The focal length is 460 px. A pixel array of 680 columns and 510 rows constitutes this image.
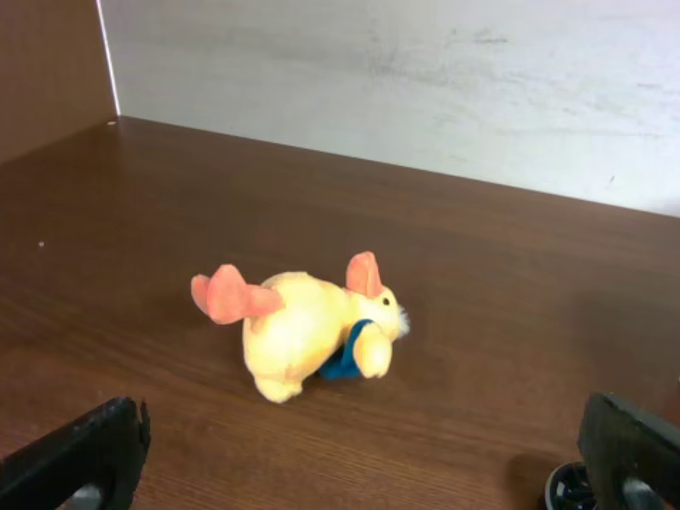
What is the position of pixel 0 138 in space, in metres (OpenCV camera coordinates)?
(-0.407, -0.140, 0.574)

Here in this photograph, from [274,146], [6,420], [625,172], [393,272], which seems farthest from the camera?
[274,146]

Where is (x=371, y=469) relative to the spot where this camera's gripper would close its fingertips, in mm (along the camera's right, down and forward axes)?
(13, 88, 164)

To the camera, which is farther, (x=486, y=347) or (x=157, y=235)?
(x=157, y=235)

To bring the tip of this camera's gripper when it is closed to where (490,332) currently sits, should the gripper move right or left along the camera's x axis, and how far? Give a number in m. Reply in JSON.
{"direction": "right", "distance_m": 0.115}

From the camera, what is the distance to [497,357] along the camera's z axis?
0.336 metres

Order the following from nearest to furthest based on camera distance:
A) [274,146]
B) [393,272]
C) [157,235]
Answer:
[393,272] < [157,235] < [274,146]

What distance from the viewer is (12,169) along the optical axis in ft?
1.822

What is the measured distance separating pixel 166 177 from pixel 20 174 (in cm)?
16.0

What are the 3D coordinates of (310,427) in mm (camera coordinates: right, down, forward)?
(-17, 105, 281)

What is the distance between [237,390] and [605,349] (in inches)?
11.03

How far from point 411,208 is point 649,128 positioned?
11.63 inches

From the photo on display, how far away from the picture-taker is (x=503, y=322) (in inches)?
14.54

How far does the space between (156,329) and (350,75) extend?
40.5 cm

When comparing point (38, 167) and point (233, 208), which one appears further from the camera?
point (38, 167)

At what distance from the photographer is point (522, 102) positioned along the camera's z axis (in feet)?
1.783

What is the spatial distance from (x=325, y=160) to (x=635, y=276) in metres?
0.396

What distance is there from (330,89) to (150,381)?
1.451 feet

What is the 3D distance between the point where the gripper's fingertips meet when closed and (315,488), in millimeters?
181

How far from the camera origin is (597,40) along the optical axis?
48.7 cm

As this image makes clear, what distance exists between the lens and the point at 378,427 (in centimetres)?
28.2

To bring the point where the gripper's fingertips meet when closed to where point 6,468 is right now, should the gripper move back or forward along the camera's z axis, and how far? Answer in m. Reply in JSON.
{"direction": "back", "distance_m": 0.028}

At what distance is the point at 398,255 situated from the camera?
44.4 cm

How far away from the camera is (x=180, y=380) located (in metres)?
0.307

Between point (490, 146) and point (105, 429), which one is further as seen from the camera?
point (490, 146)

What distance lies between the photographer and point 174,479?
250mm

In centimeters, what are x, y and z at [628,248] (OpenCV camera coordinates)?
(31.3, -0.7, 47.8)
